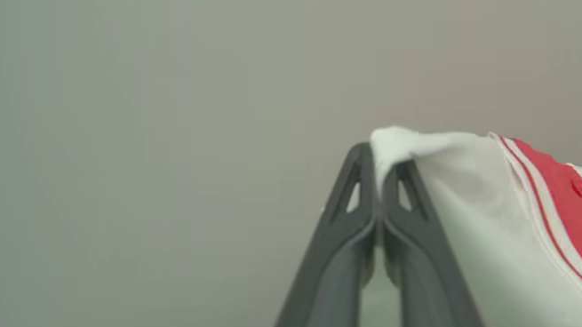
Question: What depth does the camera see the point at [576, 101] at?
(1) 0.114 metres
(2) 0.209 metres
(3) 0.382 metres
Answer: (3)

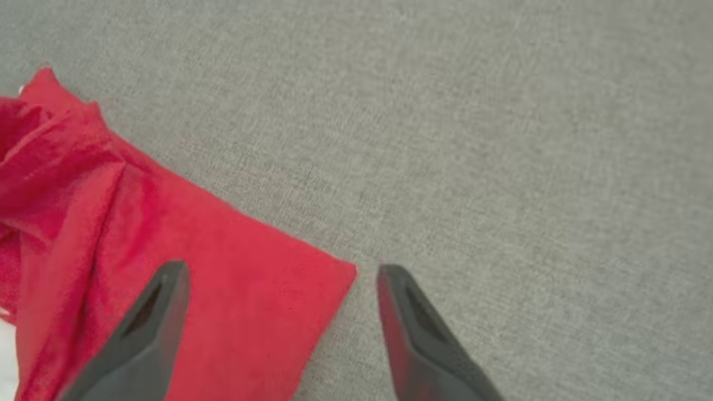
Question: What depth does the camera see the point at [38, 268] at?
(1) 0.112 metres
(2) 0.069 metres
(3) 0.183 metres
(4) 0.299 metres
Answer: (3)

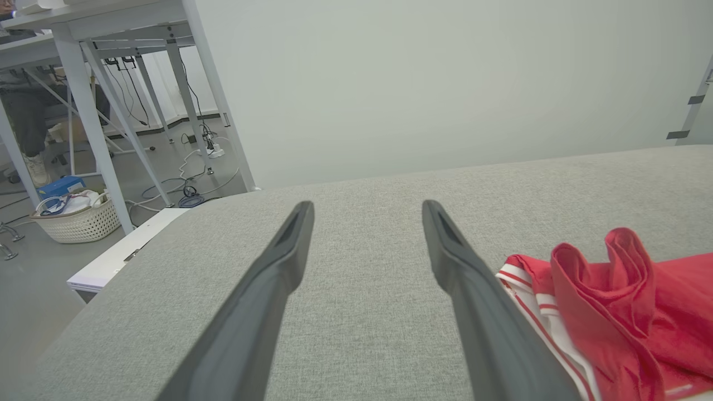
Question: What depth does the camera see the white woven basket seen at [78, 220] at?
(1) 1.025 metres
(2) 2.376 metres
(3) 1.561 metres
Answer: (1)

